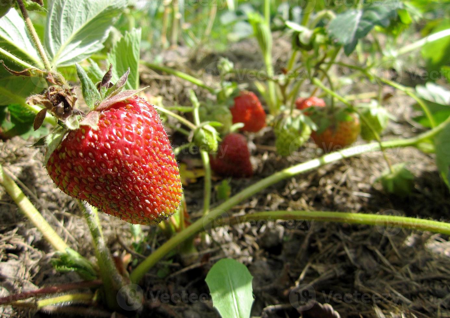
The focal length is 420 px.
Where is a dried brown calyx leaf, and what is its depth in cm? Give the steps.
Pixel: (56, 101)
Edges: (27, 98), (74, 103)
Size in pixels = √((74 - 27)² + (103 - 98)²) = 47 px
True size ≈ 1.3 cm
Distance = focal length × true size / size in pixels = 420 × 1.3 / 47 = 11.6 cm
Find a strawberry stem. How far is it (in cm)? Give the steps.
Pixel: (203, 158)
Edges: (192, 90), (208, 211)
Size in pixels = √((208 - 192)² + (211 - 90)²) = 122 px
True size ≈ 5.3 cm
Distance = focal length × true size / size in pixels = 420 × 5.3 / 122 = 18.2 cm
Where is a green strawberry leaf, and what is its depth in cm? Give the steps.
Pixel: (127, 58)
Edges: (126, 88), (129, 32)
Size in pixels = √((129 - 126)² + (88 - 32)²) = 56 px
True size ≈ 2.1 cm
Distance = focal length × true size / size in pixels = 420 × 2.1 / 56 = 15.8 cm
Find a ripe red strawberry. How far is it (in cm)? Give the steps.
Pixel: (120, 165)
Edges: (64, 139), (181, 191)
Size in pixels = √((181 - 64)² + (191 - 139)²) = 128 px
True size ≈ 3.7 cm
Distance = focal length × true size / size in pixels = 420 × 3.7 / 128 = 12.1 cm
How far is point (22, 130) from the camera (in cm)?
17.1
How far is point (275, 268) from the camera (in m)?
0.18
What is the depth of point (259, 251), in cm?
18.5
